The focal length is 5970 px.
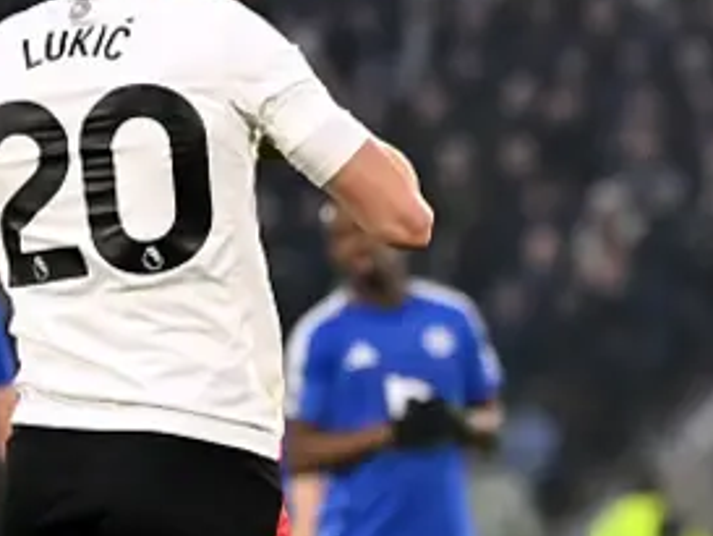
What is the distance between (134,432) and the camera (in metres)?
7.97

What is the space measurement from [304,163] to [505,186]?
31.7m

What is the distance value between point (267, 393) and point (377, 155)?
0.42 metres

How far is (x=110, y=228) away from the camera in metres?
7.96

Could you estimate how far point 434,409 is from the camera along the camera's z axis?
1647 centimetres

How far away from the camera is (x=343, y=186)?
26.0 feet

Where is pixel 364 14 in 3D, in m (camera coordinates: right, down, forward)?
(0.06, -1.84, 43.31)

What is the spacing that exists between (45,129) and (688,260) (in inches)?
1200

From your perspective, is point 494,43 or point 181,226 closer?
point 181,226

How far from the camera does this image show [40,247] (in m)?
8.07

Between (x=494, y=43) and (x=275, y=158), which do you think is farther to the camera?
(x=494, y=43)

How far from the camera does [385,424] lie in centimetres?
1650

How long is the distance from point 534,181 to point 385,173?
31.9 m

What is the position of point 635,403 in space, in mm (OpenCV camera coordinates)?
(1747, 849, 37291)

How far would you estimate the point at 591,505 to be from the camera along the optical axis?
34956mm

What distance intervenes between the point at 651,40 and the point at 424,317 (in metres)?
25.2

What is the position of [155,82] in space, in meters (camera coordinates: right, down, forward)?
(-0.27, -0.25, 7.92)

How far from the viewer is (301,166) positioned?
7944 millimetres

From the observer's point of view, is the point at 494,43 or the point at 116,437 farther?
the point at 494,43

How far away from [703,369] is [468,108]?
4.01 m

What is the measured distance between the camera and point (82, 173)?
7.98 metres
